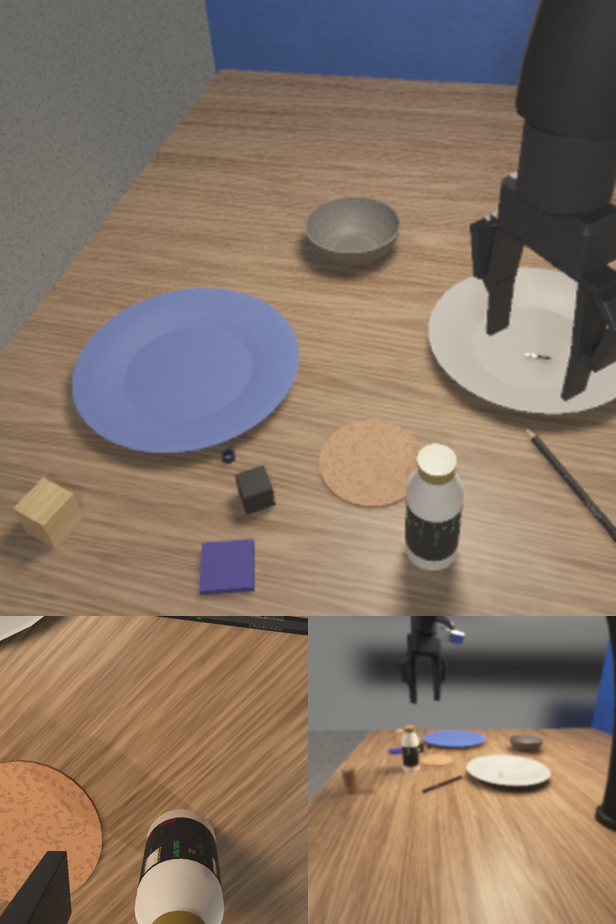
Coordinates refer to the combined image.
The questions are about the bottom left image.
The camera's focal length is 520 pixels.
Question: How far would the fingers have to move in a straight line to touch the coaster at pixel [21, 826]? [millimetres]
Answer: roughly 235 mm

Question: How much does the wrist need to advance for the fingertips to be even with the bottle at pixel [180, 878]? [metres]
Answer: About 0.107 m along the axis.

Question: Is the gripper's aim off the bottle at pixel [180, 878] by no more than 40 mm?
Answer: No

